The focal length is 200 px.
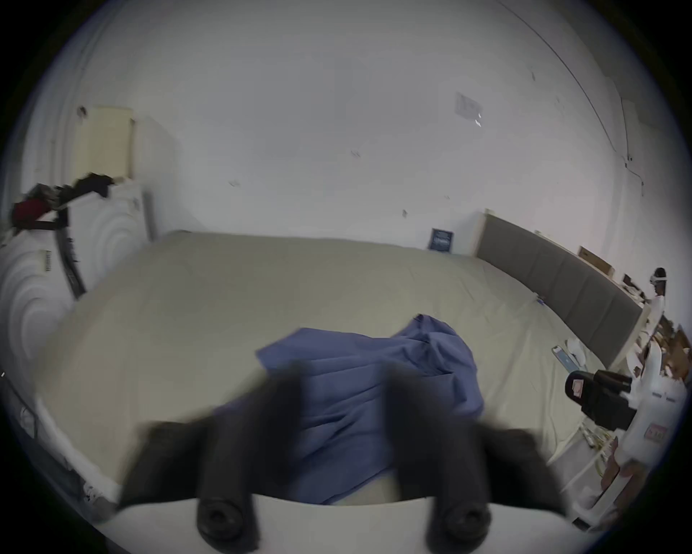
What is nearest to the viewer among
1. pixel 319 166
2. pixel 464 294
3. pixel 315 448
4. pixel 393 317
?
pixel 315 448

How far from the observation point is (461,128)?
2.994ft

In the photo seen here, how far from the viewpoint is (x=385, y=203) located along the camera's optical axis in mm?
1104

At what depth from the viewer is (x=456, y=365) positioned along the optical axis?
1.184 feet

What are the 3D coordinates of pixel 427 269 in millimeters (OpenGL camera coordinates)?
(374, 38, -898)

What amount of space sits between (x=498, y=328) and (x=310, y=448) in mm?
642

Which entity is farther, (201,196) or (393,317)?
(201,196)

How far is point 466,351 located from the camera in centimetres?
40.9

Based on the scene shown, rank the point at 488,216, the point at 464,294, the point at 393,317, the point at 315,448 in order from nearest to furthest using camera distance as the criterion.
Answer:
the point at 315,448 → the point at 393,317 → the point at 464,294 → the point at 488,216

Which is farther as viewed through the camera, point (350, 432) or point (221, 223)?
point (221, 223)

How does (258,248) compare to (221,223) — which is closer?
(258,248)

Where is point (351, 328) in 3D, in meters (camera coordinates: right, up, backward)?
(0.013, -0.123, -0.488)

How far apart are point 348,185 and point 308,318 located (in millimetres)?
806

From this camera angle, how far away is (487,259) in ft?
3.659

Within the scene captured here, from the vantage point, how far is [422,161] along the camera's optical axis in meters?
1.007

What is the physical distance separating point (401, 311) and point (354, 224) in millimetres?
695

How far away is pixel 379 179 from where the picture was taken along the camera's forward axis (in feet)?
3.388

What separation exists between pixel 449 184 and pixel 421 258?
21.65 inches

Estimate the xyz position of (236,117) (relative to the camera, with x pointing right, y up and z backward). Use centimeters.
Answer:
(-58.0, 84.4, -75.2)

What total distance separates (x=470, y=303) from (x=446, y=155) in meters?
0.910

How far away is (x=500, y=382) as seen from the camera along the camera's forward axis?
35.9 cm

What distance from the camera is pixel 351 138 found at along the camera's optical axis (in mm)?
909

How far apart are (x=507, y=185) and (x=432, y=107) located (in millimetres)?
817
